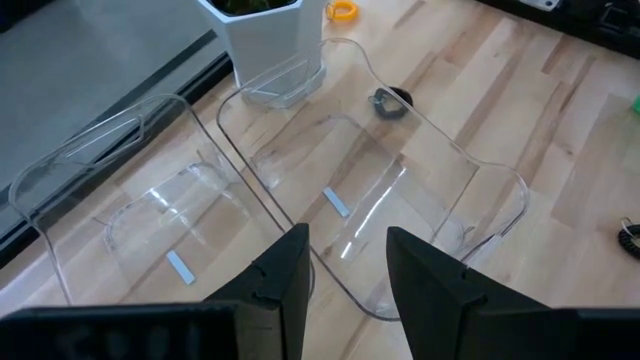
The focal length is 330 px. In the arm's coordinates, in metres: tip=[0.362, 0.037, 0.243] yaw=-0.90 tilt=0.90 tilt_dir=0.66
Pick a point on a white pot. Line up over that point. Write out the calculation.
White pot: at (263, 36)
Going straight down, the gripper lands at: (330, 330)
Error right in the picture ≈ -0.071 m
Error up in the picture ≈ 0.269 m
Picture right, in the arm's axes = (cos(yaw), sin(yaw)) = (cos(-0.90), sin(-0.90)) = (0.622, -0.783)
Picture up, in the arm's axes = (-sin(yaw), cos(yaw)) = (0.783, 0.622)
Move = error right × picture right + error up × picture up = -0.071 × (0.622, -0.783) + 0.269 × (0.783, 0.622) = (0.166, 0.223) m
Goal = tip + move = (0.362, 0.037) + (0.166, 0.223) = (0.528, 0.260) m
Length of the move = √(0.166² + 0.223²) = 0.278 m
Lined up before moving (within 0.02 m)? 0.278 ≥ 0.02, so no
